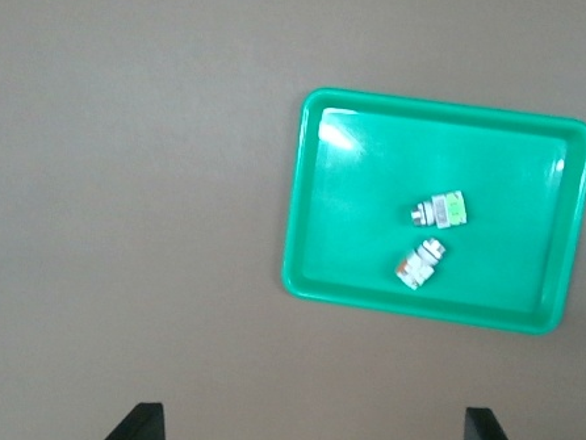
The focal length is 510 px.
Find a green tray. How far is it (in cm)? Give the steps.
Location: (376, 154)
Edges: (291, 191), (578, 229)
Apparent span = √((578 − 291)² + (229 − 191)²) = 290 px
Physical span ≈ 33.7 cm
Distance = focal length × physical span / apparent span = 510 × 33.7 / 290 = 59.3 cm
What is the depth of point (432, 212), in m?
0.592
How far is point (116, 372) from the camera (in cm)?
68.7
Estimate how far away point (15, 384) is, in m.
0.702
